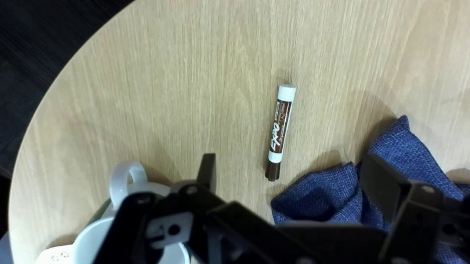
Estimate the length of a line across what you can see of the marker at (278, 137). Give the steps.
True size ≈ 11.7 cm
Opposite edges: (272, 181), (287, 84)
Size in the image = sqrt((287 - 272)^2 + (181 - 84)^2) = 98 px
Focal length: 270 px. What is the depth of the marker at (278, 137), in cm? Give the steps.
Distance from the camera = focal length * true size / size in the image = 270 * 11.7 / 98 = 32.2 cm
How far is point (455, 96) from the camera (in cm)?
31.5
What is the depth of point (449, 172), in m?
0.353
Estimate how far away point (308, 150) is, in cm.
33.3
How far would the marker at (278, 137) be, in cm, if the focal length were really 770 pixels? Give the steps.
Distance from the camera = focal length * true size / size in the image = 770 * 11.7 / 98 = 91.9 cm
